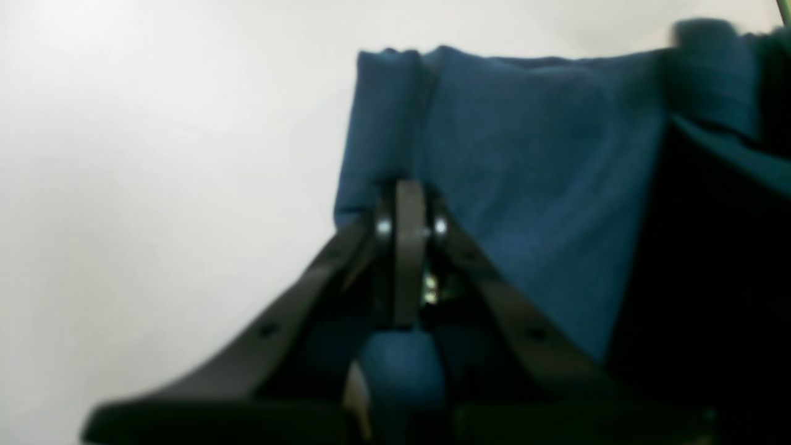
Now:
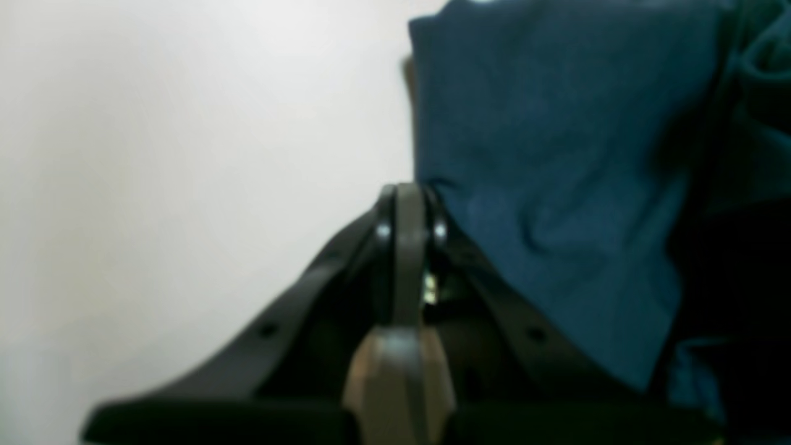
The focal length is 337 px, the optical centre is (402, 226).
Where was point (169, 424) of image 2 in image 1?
on the gripper
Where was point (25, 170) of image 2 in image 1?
out of view
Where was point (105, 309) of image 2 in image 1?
out of view
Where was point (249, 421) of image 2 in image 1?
on the gripper
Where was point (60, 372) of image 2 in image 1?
out of view
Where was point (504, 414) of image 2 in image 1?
on the gripper
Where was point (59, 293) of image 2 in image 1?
out of view
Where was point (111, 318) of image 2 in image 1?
out of view
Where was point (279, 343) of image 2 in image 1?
on the gripper
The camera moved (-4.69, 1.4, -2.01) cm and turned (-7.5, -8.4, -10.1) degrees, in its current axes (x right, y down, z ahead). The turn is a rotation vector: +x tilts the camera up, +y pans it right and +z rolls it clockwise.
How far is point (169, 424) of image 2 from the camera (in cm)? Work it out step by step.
Match in image 1: it moves with the camera, so can't triangulate
Depth ≈ 4.1 cm
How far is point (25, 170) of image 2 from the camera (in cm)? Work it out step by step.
Match in image 1: out of view, so can't triangulate
Depth ≈ 9.3 cm
